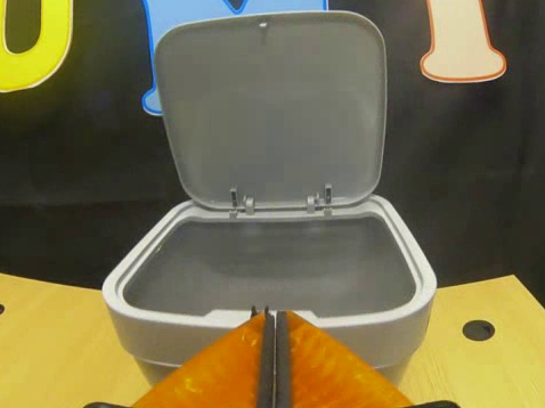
<question>What's the actual width across the white bin lid? No need to be exact. Spell it out.</question>
<answer>One hundred ninety-four millimetres</answer>
<question>Find the distance between the grey desktop bin and the camera. No need to be exact. Spell it out.</question>
<answer>Three hundred fifty millimetres</answer>
